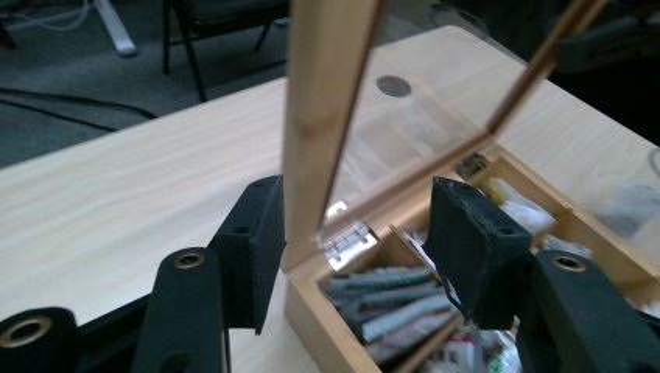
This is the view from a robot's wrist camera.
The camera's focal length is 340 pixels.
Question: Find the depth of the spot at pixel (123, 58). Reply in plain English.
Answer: About 1.40 m from the camera.

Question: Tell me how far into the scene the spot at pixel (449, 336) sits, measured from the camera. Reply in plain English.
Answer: 0.21 m.

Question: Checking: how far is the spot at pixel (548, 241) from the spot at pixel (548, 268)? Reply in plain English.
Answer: It's about 0.24 m.

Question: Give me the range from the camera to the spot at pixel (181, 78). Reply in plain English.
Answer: It's roughly 1.37 m from the lens.

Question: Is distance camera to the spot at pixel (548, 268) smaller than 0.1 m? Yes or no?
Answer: yes

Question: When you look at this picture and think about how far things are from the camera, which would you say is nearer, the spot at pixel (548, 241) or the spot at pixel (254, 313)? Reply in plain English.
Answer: The spot at pixel (254, 313) is in front.

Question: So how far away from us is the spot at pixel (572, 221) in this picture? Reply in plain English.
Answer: That's 0.27 m.

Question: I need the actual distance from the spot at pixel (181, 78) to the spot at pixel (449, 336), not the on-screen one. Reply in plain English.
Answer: My estimate is 1.45 m.

